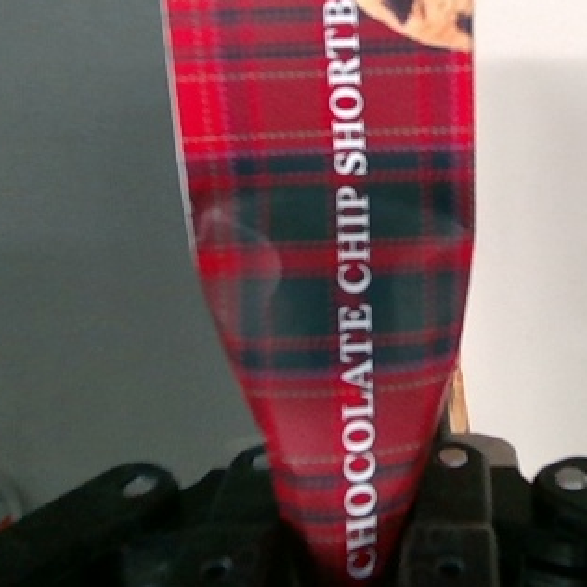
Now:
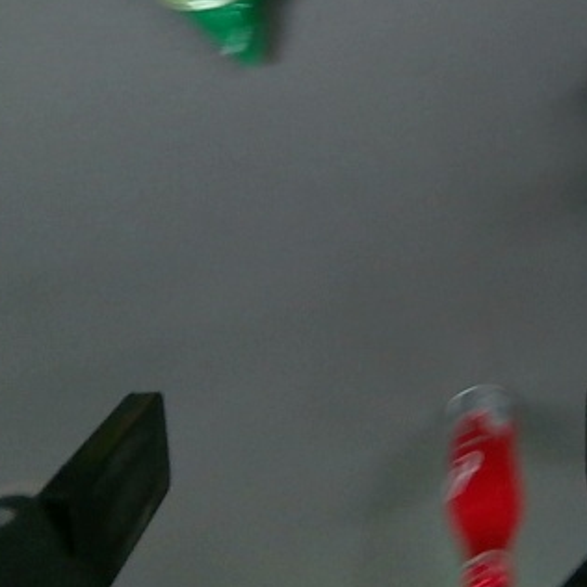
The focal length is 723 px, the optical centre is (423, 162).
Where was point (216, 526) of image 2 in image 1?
out of view
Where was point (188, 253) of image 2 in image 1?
out of view
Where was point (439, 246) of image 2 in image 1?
[39, 200]
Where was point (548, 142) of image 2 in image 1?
hidden
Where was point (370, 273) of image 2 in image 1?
out of view
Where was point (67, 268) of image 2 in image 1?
out of view
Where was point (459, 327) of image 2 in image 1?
[35, 339]
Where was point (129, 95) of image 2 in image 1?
out of view
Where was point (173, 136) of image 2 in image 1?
out of view
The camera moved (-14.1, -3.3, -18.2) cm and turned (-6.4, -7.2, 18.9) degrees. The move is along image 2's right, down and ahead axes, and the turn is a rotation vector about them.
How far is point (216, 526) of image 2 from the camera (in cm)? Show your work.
Match in image 1: out of view, so can't triangulate
Estimated depth ≈ 62.7 cm
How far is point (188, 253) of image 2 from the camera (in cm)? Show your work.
Match in image 1: out of view, so can't triangulate
Estimated depth ≈ 56.1 cm
